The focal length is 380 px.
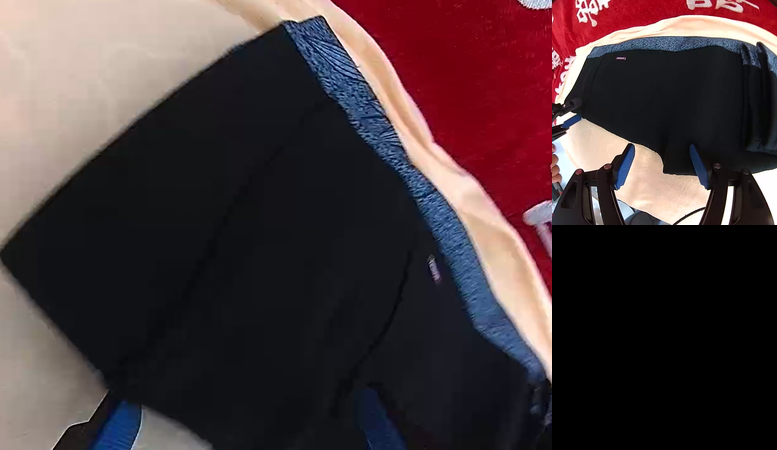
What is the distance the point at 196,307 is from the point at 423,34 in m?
0.242

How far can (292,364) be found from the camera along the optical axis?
137 millimetres

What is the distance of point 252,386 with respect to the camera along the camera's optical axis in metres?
0.128

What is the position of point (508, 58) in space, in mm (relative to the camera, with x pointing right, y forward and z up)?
(170, 228, 129)

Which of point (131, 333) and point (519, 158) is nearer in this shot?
point (131, 333)

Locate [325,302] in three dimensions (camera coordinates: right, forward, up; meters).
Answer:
(0.020, 0.149, -0.030)

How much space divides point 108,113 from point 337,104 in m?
0.099

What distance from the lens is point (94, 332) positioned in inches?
4.16

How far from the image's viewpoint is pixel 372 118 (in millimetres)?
181

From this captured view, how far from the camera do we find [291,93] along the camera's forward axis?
15.7 centimetres

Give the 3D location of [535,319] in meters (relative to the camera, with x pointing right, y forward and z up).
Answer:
(0.284, 0.340, -0.089)

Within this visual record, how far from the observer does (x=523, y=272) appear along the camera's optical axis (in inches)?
12.48

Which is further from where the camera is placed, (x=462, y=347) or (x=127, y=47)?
(x=462, y=347)

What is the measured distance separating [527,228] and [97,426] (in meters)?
0.377

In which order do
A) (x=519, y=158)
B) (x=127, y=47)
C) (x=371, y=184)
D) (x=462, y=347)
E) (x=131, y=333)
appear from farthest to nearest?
(x=519, y=158), (x=462, y=347), (x=371, y=184), (x=127, y=47), (x=131, y=333)

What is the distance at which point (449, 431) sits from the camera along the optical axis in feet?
0.679

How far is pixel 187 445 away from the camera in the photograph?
122 millimetres

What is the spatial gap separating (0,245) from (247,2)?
0.177 meters

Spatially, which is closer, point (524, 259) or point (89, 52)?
point (89, 52)

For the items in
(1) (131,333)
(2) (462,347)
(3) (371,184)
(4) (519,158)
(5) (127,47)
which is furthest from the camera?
(4) (519,158)

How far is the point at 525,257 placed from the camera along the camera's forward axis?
0.310m

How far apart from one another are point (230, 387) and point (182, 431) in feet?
0.085

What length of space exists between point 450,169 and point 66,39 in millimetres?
273
